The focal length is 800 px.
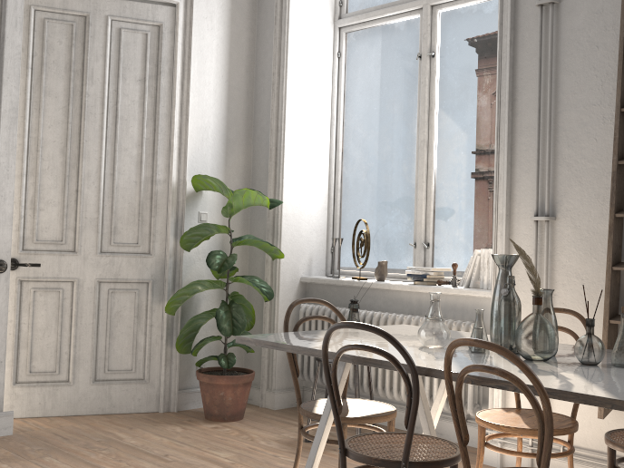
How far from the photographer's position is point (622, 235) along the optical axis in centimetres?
394

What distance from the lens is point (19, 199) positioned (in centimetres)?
522

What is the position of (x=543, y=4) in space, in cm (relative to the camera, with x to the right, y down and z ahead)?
(124, -123, 425)

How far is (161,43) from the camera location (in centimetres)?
553

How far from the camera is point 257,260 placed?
596 centimetres

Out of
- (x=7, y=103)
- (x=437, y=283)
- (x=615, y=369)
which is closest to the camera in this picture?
(x=615, y=369)

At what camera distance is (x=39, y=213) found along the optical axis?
17.3 ft

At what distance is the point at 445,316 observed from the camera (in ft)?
16.5

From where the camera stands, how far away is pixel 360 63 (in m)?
5.96

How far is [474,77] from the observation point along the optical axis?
206 inches

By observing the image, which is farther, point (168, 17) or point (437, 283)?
point (168, 17)

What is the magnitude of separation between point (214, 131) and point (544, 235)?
261 cm

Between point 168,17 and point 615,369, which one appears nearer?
point 615,369

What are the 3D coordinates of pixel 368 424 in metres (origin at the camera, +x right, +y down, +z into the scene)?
(0.27, 0.90, 3.80)

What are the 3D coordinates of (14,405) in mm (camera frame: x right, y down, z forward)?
(-1902, 1099, 5212)

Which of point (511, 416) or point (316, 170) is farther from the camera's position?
point (316, 170)

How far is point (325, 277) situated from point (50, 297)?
1916mm

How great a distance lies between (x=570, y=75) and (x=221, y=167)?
264 centimetres

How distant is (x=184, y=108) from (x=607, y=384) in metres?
3.84

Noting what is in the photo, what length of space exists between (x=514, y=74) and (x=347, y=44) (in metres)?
1.94

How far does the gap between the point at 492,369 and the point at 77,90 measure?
3.91 metres

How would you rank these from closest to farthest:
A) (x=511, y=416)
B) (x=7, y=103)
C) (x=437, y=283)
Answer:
(x=511, y=416) → (x=7, y=103) → (x=437, y=283)

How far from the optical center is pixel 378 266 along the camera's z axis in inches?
215
